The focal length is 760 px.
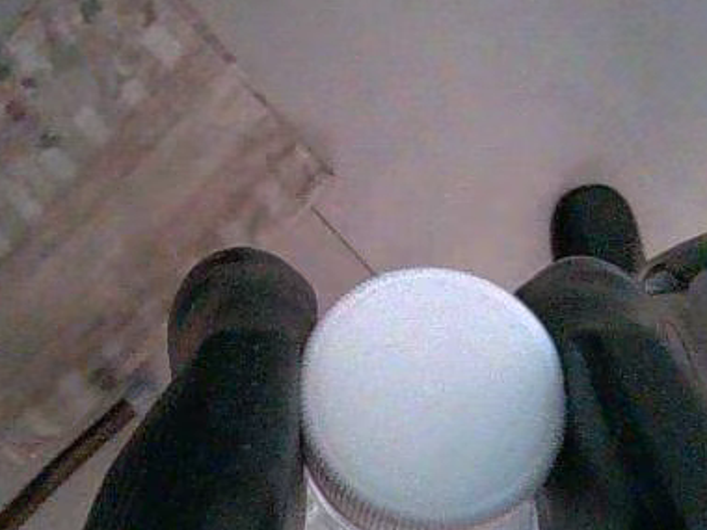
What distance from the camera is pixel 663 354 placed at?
7.3 cm

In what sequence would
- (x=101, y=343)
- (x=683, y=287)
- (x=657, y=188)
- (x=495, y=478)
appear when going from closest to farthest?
(x=495, y=478)
(x=683, y=287)
(x=657, y=188)
(x=101, y=343)

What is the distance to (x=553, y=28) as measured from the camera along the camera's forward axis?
0.598 metres

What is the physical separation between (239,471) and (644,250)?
593mm

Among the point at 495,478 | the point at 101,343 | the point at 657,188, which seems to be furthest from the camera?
the point at 101,343

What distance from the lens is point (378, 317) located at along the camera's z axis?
79 millimetres

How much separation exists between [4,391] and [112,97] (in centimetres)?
30.2

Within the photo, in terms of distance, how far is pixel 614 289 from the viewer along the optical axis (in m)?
0.087

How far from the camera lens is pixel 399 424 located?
0.074 meters

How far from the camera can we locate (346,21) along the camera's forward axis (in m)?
0.628

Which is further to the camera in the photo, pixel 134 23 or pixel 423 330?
pixel 134 23

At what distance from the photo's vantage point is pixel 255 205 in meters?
0.657

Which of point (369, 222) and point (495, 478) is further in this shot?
point (369, 222)

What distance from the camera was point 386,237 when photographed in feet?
2.103

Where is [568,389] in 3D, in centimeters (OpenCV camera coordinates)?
(2.2, 1.3, 7.6)

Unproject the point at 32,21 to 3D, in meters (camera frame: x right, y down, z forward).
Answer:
(-0.289, -0.220, 0.677)

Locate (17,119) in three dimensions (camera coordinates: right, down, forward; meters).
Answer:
(-0.308, -0.133, 0.690)

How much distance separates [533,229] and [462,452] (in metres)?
0.562

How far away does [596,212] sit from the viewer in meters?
0.597

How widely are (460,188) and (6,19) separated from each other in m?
0.439

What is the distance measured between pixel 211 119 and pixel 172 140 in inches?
1.60

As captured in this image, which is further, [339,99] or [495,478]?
[339,99]
